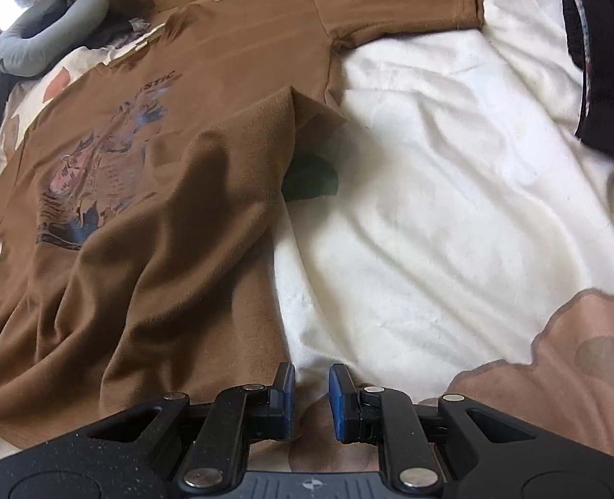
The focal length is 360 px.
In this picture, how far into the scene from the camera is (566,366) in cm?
12.4

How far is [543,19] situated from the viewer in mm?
214

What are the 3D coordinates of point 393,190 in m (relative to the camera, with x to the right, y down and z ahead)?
(0.048, -0.033, 0.199)

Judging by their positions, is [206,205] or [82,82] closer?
[206,205]

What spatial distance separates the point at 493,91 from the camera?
19.5 cm

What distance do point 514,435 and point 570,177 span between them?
0.138 meters

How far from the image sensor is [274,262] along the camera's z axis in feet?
0.644

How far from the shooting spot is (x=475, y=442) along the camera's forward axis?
6.0 centimetres

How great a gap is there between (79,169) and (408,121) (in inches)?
14.54

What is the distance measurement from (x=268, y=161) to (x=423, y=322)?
112mm

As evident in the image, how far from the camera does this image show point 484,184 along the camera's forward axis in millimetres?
178

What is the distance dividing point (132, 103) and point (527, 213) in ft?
1.400

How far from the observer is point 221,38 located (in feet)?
1.214

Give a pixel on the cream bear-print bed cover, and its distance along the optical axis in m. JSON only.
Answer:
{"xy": [417, 197], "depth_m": 0.191}

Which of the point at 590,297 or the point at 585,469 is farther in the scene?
the point at 590,297

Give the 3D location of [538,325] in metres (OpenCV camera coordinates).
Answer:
(0.104, 0.032, 0.138)

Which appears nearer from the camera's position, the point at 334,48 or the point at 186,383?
the point at 186,383

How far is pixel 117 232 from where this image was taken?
20.4 cm
